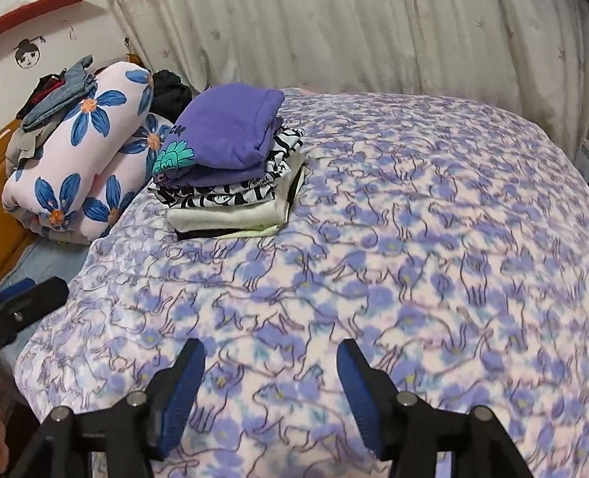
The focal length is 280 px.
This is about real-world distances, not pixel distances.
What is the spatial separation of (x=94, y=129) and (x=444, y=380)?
1.001 m

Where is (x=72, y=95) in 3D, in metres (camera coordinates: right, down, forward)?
(-0.670, -0.485, 0.573)

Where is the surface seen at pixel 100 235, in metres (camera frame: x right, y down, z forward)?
(-0.585, -0.027, 0.698)

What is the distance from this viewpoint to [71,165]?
0.572m

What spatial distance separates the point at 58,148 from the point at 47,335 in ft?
1.708

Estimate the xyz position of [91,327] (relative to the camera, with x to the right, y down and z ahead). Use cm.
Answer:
(-42.7, 17.7, 44.8)

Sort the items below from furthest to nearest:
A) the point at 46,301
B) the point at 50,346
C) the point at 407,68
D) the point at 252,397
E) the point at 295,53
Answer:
1. the point at 295,53
2. the point at 407,68
3. the point at 50,346
4. the point at 252,397
5. the point at 46,301

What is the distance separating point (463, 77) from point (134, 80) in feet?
4.377

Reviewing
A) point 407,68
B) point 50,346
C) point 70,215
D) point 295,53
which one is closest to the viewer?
point 50,346

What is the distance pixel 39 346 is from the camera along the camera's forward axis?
0.424m

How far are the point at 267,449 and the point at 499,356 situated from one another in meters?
0.361

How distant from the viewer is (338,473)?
23.9 centimetres

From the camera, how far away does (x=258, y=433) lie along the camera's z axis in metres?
0.290

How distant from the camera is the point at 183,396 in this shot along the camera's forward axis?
0.284ft

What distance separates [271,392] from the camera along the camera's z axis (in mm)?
335

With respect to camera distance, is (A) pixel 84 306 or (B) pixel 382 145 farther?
(B) pixel 382 145

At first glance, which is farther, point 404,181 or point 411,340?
point 404,181

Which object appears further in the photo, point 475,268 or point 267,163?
point 267,163

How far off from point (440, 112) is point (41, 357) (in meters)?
1.447

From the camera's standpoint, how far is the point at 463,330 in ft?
1.151

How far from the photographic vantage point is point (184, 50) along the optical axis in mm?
1104

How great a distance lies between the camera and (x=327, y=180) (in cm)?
65.8

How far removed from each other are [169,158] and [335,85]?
3.537ft
